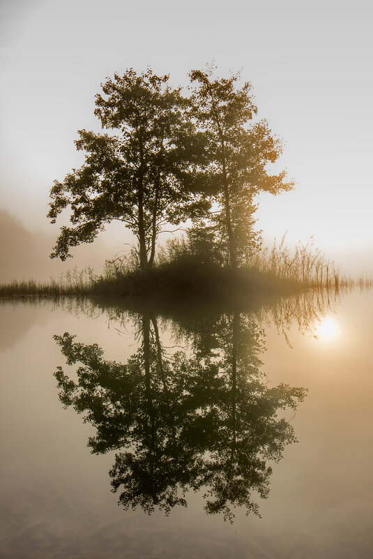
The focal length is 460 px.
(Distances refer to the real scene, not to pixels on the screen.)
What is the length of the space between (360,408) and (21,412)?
2.48 m

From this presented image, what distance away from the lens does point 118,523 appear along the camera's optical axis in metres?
1.89

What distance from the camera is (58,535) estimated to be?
1.80m

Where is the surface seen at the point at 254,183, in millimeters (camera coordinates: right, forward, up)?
(3464, 23297, 4877)

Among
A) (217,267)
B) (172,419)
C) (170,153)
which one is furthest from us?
(170,153)

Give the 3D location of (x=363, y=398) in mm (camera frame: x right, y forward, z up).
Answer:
(1346, 3492, -906)

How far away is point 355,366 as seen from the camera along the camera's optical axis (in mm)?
4598

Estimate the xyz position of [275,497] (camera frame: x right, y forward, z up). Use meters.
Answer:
(0.40, 2.06, -0.98)

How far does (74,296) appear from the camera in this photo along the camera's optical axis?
22.6 meters

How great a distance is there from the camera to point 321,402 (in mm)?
3451

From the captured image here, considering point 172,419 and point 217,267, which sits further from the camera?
point 217,267

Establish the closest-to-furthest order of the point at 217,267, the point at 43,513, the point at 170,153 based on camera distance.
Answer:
the point at 43,513 → the point at 217,267 → the point at 170,153

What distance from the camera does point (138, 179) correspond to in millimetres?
25328

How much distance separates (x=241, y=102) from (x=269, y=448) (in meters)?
22.6

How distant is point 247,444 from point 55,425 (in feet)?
4.42

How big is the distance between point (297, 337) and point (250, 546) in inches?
206

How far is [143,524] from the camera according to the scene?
188 cm

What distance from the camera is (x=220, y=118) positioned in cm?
2316

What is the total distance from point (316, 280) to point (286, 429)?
19.3m

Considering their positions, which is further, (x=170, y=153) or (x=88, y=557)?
(x=170, y=153)

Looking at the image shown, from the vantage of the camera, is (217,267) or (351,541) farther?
(217,267)

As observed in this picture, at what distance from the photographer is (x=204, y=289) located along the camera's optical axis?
1978 cm

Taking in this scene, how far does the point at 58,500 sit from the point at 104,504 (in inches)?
8.2
